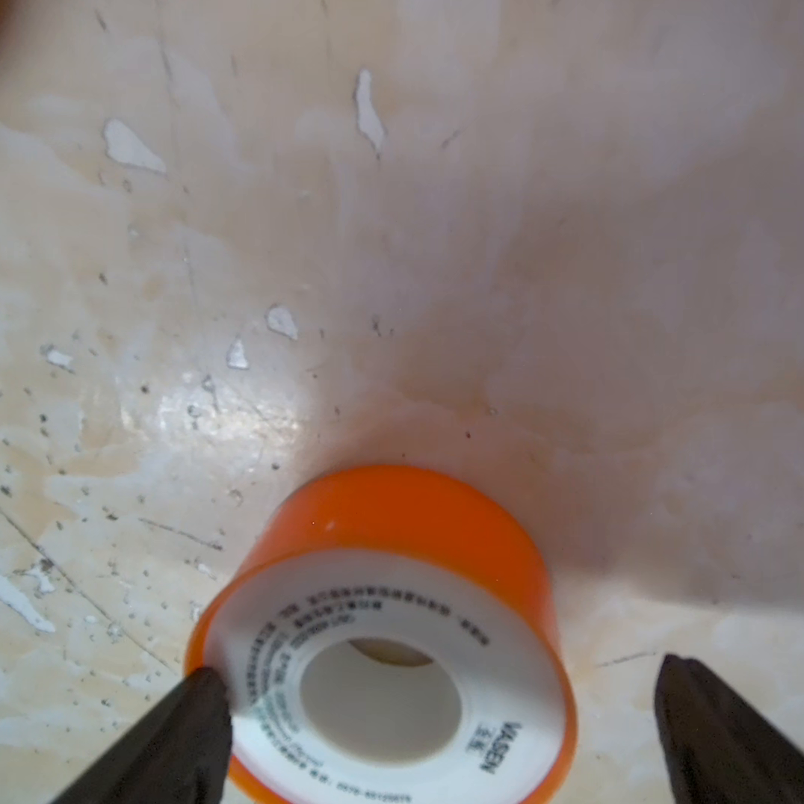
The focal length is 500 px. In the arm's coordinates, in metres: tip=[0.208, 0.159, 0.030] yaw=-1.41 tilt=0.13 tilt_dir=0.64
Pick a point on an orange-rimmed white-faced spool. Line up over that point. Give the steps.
Orange-rimmed white-faced spool: pixel (374, 634)
Going straight down, the gripper lands at: (450, 695)
Error right in the image ≈ -0.013 m
Error up in the image ≈ 0.015 m
Image right, in the arm's axes = (cos(yaw), sin(yaw)) = (cos(-1.41), sin(-1.41)) = (0.160, -0.987)
Image up, in the arm's axes = (-sin(yaw), cos(yaw)) = (0.987, 0.160)
Move = error right × image right + error up × image up = -0.013 × (0.160, -0.987) + 0.015 × (0.987, 0.160) = (0.013, 0.015) m
Target = tip + move = (0.208, 0.159) + (0.013, 0.015) = (0.221, 0.174) m
Length of the move = √(0.013² + 0.015²) = 0.01985 m
Lined up already (within 0.02 m)? 0.01985 < 0.02, so yes
